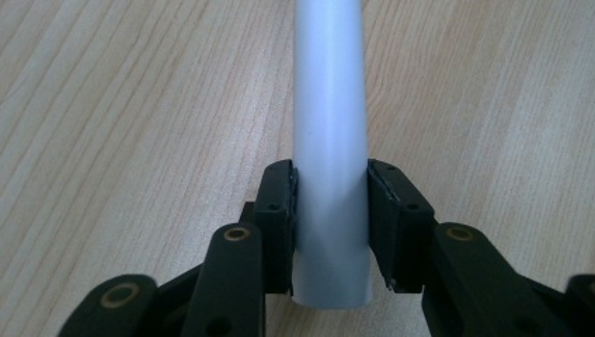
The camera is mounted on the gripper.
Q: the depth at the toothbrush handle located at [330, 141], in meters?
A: 0.087 m
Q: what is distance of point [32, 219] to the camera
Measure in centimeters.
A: 11.3 cm
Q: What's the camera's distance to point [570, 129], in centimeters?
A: 12.3 cm
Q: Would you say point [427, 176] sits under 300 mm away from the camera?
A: yes
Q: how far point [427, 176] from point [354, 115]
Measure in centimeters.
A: 4.9 cm
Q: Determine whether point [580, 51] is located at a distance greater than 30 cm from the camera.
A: no
